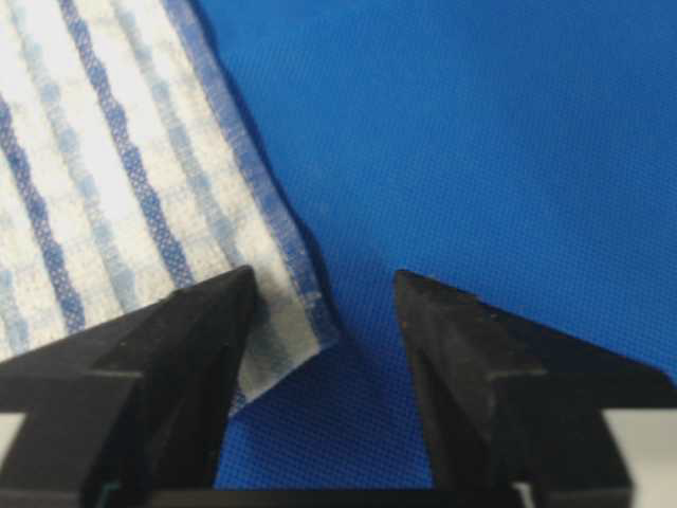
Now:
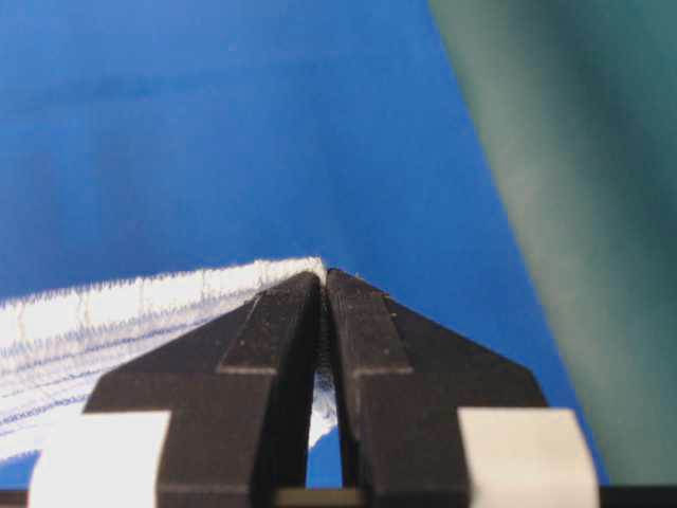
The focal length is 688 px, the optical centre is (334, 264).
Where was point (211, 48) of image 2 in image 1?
out of view
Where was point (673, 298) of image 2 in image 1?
out of view
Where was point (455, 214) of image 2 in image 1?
out of view
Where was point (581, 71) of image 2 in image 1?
out of view
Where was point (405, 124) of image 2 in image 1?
out of view
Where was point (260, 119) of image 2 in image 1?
out of view
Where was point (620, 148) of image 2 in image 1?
out of view
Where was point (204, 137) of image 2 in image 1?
out of view
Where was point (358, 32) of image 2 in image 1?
out of view
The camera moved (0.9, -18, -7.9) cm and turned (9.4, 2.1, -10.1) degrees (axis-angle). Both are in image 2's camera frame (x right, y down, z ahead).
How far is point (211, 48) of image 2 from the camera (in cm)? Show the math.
Match in image 1: out of view, so can't triangulate
Depth by eye ≈ 38.8 cm
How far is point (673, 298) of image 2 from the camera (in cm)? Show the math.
Match in image 1: out of view, so can't triangulate
Depth by eye ≈ 38.6 cm
